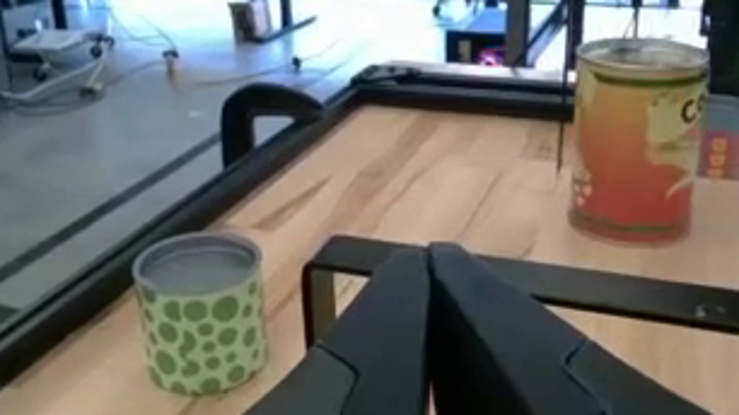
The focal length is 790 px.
**What is the longest measurement of the can seen at (x=641, y=88)?**
11.0 cm

**What's the minimum gripper opening that fits around the can seen at (x=641, y=88)?**
6.4 cm

**Judging from the image, how far is the can seen at (x=641, y=88) from the lid seen at (x=201, y=264)?**
24.2 cm

**i need the depth for the can seen at (x=641, y=88)**
40.2 cm

